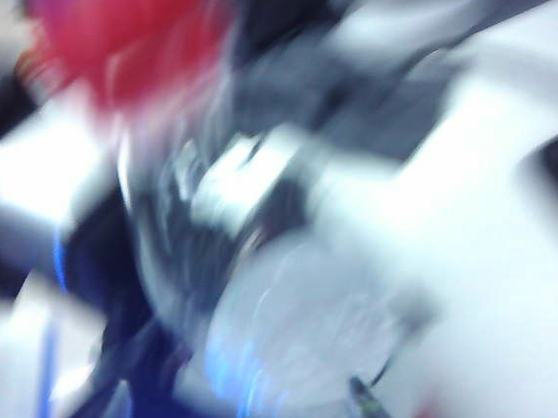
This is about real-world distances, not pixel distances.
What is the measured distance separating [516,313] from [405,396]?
83 mm

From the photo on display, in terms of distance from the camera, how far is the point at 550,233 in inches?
11.46

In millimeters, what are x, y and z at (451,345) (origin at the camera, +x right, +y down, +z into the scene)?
(101, 80, 266)

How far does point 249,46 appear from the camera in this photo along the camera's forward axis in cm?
43.5

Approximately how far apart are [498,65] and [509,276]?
22.2 centimetres

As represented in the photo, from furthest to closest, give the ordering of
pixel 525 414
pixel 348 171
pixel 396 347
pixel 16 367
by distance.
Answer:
pixel 16 367, pixel 348 171, pixel 396 347, pixel 525 414

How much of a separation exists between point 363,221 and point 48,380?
30.7 cm

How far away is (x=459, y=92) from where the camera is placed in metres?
0.400

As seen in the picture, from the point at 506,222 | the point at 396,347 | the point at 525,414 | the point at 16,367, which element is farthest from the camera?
the point at 16,367

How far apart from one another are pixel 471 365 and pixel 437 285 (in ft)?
0.176

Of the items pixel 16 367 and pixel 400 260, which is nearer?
pixel 400 260

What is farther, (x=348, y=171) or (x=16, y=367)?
(x=16, y=367)

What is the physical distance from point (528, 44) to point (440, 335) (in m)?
0.303

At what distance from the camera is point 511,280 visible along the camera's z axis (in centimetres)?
28.0

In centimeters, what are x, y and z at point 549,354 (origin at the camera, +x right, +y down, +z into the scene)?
(14.8, 8.0, 24.7)

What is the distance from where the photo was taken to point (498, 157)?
0.342m

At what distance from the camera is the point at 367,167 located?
364mm

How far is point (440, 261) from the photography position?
0.302 m

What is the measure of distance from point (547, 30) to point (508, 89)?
0.309 ft

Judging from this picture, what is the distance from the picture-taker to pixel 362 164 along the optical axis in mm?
367

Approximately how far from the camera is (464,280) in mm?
289

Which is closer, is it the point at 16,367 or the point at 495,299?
the point at 495,299

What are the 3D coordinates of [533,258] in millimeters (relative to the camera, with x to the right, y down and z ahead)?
(161, 31, 284)
